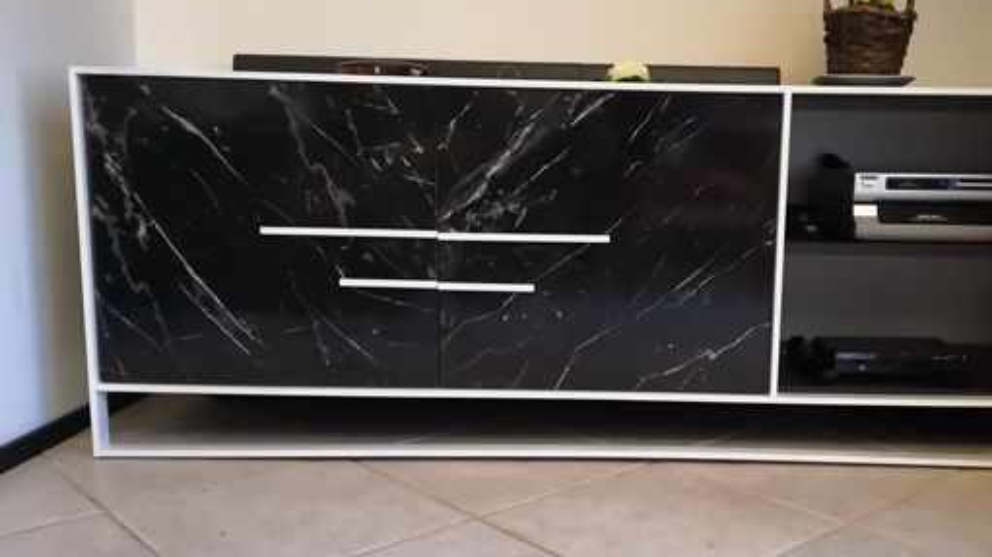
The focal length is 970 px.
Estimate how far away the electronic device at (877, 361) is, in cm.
162.9
